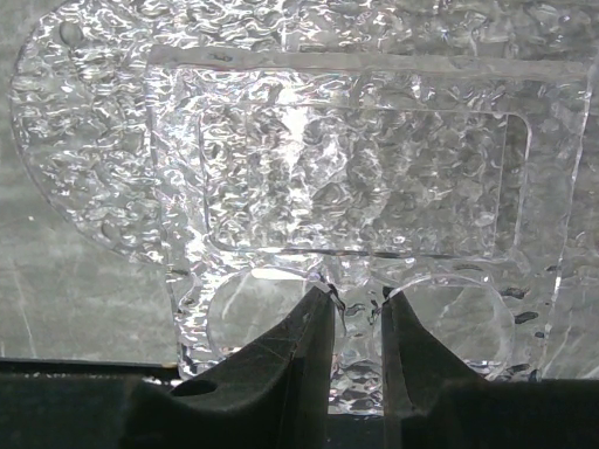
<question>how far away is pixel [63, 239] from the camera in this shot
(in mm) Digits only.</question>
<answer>256</answer>
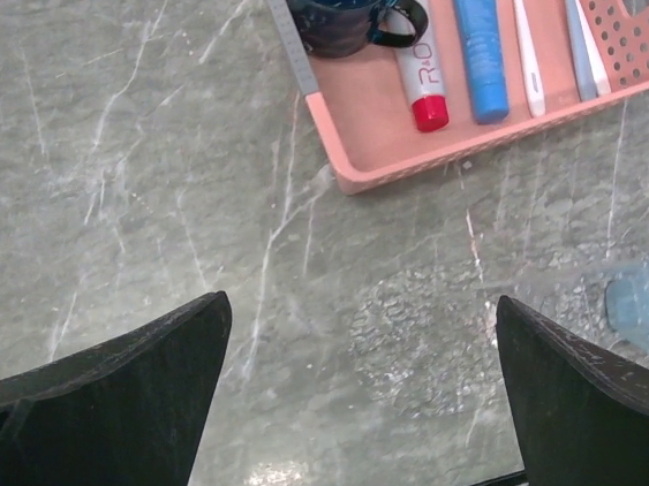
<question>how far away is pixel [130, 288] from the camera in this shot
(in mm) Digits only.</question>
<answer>379</answer>
